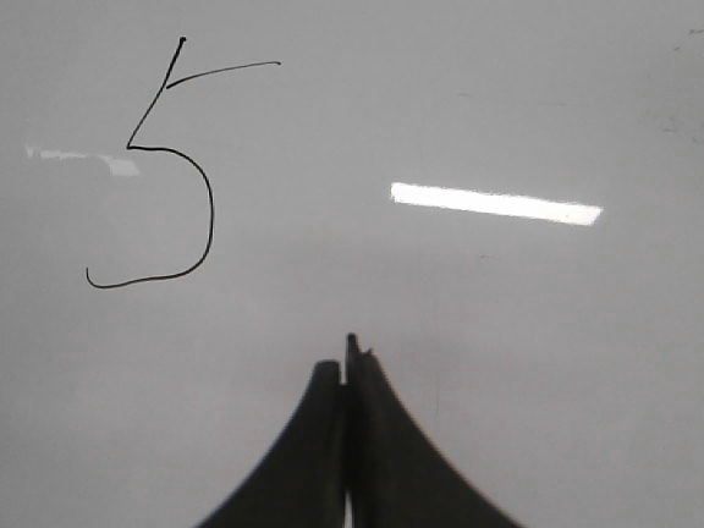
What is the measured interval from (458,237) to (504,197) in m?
0.037

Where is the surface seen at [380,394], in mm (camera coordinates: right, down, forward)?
(5, 21, 98)

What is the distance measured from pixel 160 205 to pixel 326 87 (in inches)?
5.44

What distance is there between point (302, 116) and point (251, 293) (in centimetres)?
12.2

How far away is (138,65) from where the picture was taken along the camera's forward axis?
40.4 cm

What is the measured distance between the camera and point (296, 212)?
395 mm

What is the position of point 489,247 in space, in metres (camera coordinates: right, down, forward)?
(0.086, -0.010, 0.378)

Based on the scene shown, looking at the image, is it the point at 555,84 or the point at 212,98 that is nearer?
the point at 555,84

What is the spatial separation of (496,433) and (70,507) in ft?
0.979

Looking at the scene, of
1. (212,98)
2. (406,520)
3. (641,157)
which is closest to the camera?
(406,520)

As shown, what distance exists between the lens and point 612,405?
0.373m

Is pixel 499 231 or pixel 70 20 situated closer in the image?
pixel 499 231

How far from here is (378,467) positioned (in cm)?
7.8

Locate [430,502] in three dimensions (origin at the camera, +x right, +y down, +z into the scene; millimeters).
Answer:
(9, 27, 70)

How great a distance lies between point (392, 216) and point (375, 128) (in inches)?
2.27

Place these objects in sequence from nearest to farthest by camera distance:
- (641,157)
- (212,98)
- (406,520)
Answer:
(406,520), (641,157), (212,98)

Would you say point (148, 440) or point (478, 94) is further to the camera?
point (148, 440)

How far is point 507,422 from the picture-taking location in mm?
382

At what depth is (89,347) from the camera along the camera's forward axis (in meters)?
0.419

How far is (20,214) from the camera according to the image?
16.61 inches

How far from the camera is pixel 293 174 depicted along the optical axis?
393mm

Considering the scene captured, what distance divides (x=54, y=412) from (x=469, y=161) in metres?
0.332

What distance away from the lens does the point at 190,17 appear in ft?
1.302
